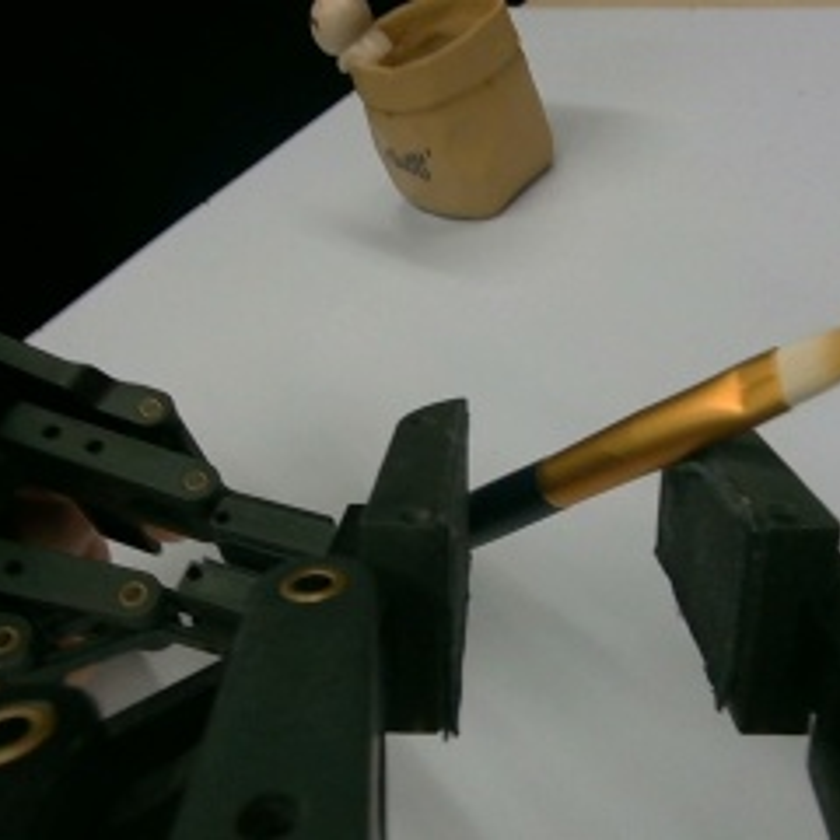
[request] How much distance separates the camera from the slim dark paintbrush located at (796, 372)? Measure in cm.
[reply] 7.5 centimetres
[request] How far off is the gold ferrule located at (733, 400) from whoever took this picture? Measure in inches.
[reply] 3.1 inches
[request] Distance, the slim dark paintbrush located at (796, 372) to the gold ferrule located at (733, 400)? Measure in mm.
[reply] 7 millimetres
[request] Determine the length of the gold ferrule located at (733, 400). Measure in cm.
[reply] 3.0 centimetres
